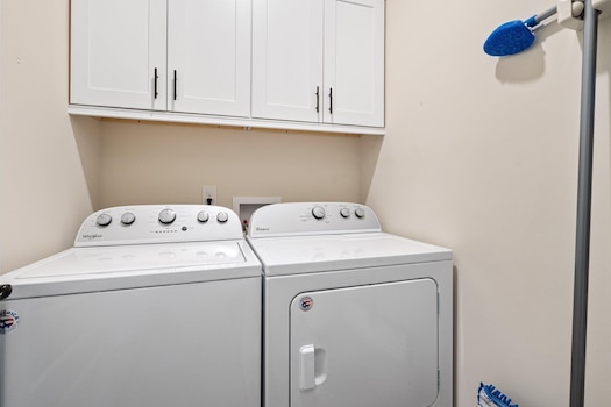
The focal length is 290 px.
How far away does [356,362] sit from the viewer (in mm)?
1032

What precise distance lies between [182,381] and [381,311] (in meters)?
0.67

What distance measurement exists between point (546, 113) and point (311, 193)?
131 cm

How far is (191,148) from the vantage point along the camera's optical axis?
1.71 meters

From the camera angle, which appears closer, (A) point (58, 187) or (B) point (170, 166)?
(A) point (58, 187)

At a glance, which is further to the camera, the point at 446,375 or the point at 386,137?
the point at 386,137

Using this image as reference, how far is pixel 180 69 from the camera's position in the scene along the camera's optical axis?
1.37 meters

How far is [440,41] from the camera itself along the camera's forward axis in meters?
1.23

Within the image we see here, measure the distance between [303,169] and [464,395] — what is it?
4.57 feet

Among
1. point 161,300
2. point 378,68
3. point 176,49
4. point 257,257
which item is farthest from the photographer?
point 378,68

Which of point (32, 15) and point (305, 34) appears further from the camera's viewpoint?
point (305, 34)

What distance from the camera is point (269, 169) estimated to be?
1.84 meters

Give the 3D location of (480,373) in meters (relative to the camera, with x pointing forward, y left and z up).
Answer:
(1.09, -0.65, -0.63)

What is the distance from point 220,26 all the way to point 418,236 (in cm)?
142

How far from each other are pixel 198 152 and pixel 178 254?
79 cm

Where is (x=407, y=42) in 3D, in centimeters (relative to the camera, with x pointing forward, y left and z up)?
(145, -53, 84)

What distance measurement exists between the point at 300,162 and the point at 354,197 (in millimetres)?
462

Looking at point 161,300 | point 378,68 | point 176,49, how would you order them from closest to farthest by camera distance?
point 161,300 → point 176,49 → point 378,68

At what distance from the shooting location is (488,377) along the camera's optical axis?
1056mm

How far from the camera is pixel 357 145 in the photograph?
2.04m

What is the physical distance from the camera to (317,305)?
0.98 metres

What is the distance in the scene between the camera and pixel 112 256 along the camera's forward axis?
1103 millimetres

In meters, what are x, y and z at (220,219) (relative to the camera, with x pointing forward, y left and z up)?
(1.48, 0.42, -0.07)
